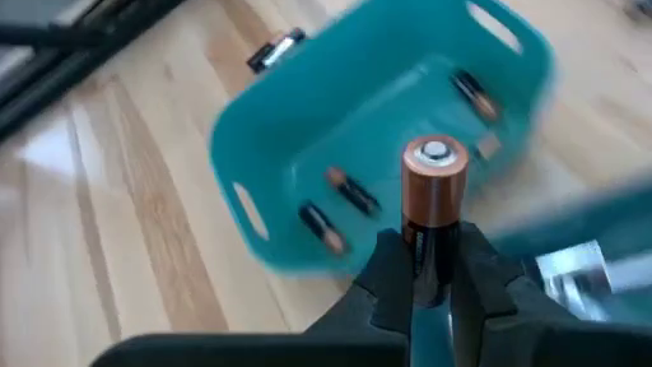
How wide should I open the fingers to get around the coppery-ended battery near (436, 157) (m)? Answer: about 0.013 m
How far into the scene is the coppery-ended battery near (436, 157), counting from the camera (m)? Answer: about 0.089 m
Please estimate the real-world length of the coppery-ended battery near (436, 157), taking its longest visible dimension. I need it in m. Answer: about 0.037 m
